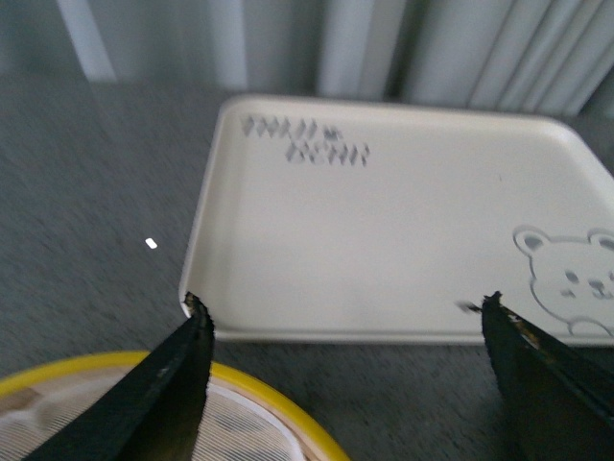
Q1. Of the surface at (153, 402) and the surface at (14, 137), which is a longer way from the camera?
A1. the surface at (14, 137)

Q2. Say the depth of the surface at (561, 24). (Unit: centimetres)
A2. 37.2 cm

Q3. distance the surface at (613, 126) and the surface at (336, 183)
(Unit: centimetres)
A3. 39.2 cm

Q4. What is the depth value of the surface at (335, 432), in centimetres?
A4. 20.8 cm

